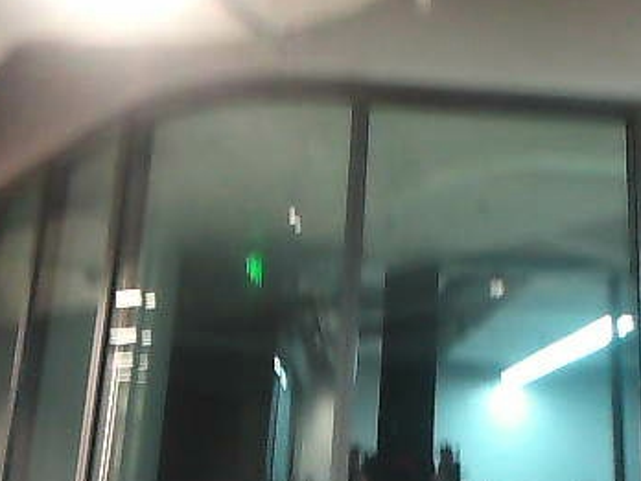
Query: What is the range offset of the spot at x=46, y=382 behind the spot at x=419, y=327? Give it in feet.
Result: 1.5
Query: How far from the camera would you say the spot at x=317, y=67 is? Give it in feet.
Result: 8.5
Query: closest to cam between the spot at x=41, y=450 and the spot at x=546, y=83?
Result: spot at x=546, y=83
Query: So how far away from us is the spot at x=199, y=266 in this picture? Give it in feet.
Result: 9.7
